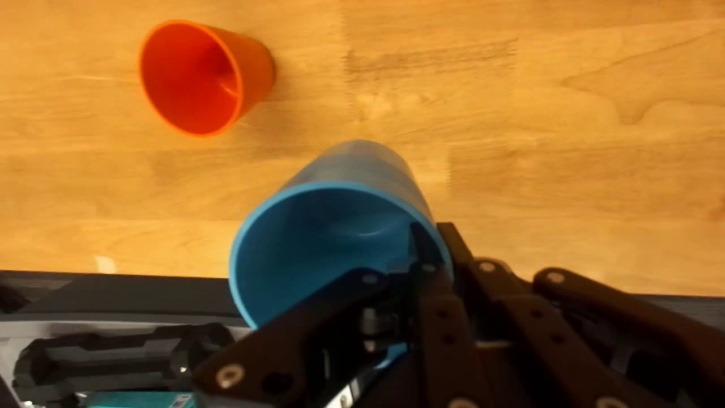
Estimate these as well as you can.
### Depth of pixel (x=627, y=136) from the viewer in cm? Answer in JSON.
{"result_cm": 32.1}

### Please report the distance between the lens and the orange cup at (x=193, y=80). In cm, please. Answer in JSON.
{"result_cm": 34.2}

### How far is the orange cup at (x=193, y=80) to pixel (x=485, y=100) in cm? Answer in JSON.
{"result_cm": 23.8}

